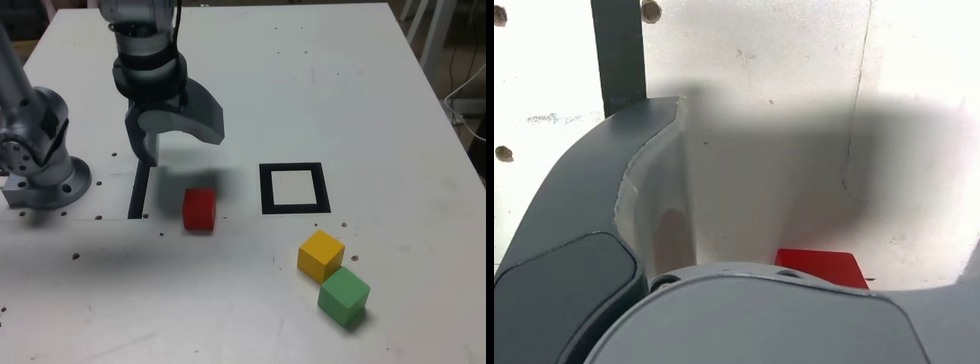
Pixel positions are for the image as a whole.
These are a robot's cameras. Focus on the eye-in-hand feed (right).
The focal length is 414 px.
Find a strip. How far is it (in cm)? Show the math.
Location: (619, 49)
Opposite edges: (597, 52), (643, 47)
Size in the image = sqrt((643 - 597)^2 + (52 - 47)^2) = 46 px
Physical size: about 2.0 cm
Depth = focal length * physical size / size in the image = 414 * 2.0 / 46 = 18.0 cm
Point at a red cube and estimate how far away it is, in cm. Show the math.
Location: (821, 265)
Opposite edges: (776, 255), (861, 272)
Size in the image = sqrt((861 - 776)^2 + (272 - 255)^2) = 87 px
Physical size: about 4.3 cm
Depth = focal length * physical size / size in the image = 414 * 4.3 / 87 = 20.5 cm
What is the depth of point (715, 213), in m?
0.210
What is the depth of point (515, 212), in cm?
21.7
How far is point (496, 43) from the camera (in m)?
0.176
